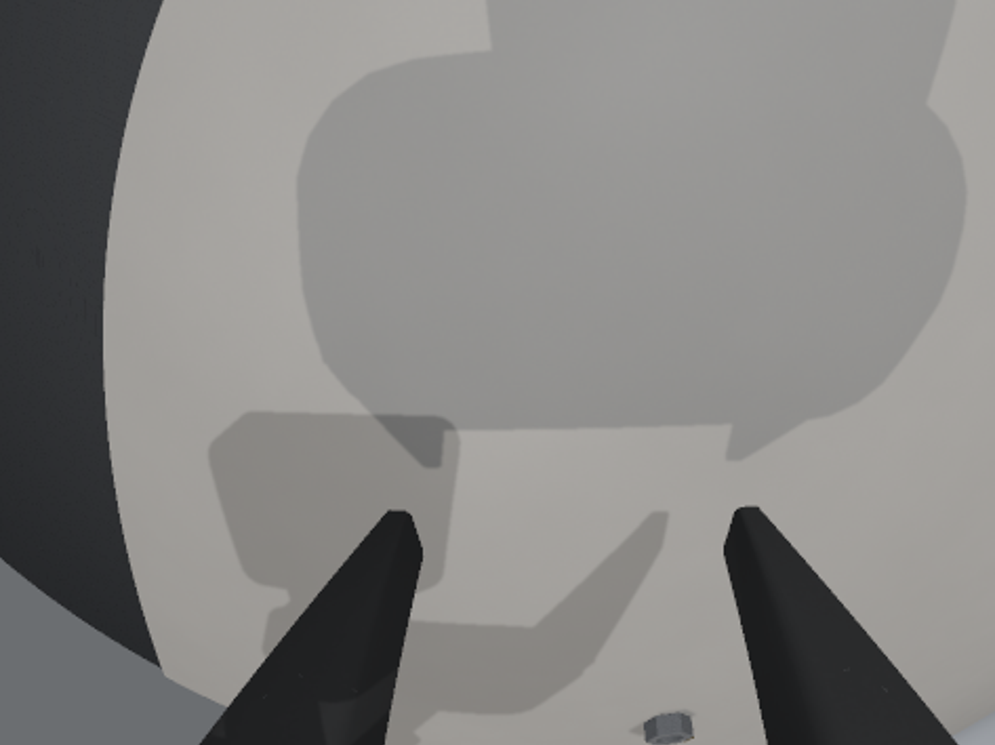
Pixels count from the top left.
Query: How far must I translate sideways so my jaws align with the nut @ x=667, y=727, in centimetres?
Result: Right by 4.2 centimetres.
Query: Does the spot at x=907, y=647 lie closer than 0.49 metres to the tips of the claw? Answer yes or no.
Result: Yes.
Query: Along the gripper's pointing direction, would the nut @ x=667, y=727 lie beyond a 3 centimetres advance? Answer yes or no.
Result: No.
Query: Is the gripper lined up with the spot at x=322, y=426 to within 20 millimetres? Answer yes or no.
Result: No.
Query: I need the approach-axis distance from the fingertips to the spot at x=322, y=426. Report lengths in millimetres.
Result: 17 millimetres.
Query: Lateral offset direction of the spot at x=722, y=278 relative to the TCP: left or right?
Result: Right.
